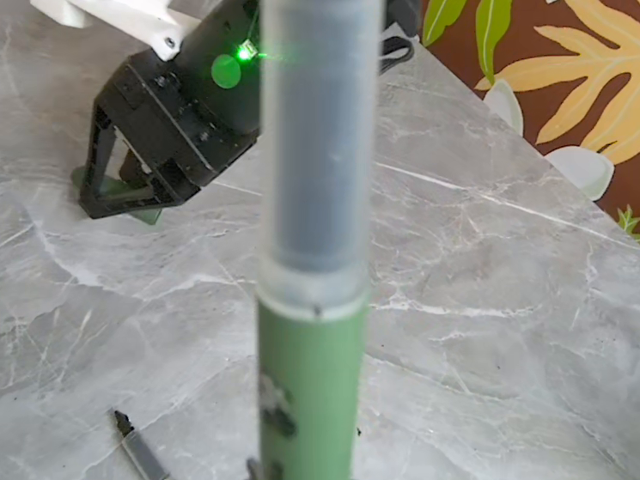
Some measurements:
How far away from the viewer does the point at (x=9, y=243) sit?
1) 631 mm
2) 318 mm
2)
From where this photo was taken, how far away is the point at (x=45, y=88)?
1) 385 mm
2) 180 mm
1)
What's the z-distance of the point at (x=614, y=178) from the camera?
1) 2931 mm
2) 634 mm
3) 1759 mm
4) 1056 mm
2)
In this photo, does the point at (x=540, y=365) lie less than 1000 mm from the point the shot was taken from?
1) Yes
2) No
1)
How far into the scene is the point at (x=277, y=422), counting from the camera?
1) 63 mm
2) 95 mm
3) 28 mm
4) 42 mm
1)
